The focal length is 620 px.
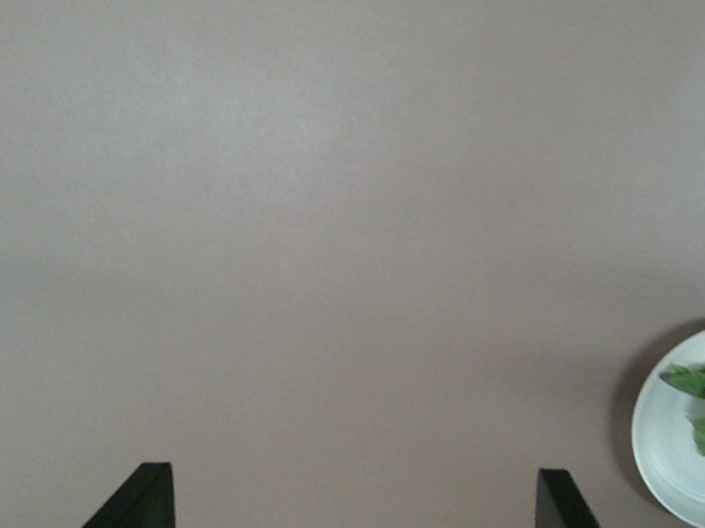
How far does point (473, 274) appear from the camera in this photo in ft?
1.85

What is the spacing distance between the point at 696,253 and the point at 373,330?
0.30 m

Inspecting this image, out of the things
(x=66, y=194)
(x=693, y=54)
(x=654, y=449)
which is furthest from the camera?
(x=66, y=194)

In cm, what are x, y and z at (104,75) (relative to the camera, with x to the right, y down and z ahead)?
(-23.1, -17.6, 59.0)

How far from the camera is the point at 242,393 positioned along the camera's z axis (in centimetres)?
60.9

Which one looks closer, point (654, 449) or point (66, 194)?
point (654, 449)

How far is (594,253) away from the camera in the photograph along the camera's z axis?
545 millimetres

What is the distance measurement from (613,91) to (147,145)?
0.43m

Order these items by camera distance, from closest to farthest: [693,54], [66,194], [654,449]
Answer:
1. [693,54]
2. [654,449]
3. [66,194]

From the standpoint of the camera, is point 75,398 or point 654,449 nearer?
point 654,449

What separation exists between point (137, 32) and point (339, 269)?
28.7 centimetres

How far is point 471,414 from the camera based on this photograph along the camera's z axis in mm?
580

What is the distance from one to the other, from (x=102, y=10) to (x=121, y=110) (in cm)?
9.2

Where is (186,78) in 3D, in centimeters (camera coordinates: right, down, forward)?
(-15.2, -17.1, 57.9)

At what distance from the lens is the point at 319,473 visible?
0.61 metres

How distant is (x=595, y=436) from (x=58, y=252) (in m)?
0.55

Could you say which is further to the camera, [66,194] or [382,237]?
[66,194]

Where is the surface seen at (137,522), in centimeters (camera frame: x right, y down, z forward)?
(-4.6, 5.5, 13.4)

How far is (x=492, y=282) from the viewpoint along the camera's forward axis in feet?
1.84

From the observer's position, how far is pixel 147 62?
22.93 inches

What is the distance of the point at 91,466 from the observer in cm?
64.3

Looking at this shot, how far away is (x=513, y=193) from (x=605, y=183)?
0.08m

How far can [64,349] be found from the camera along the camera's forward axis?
63.1 centimetres
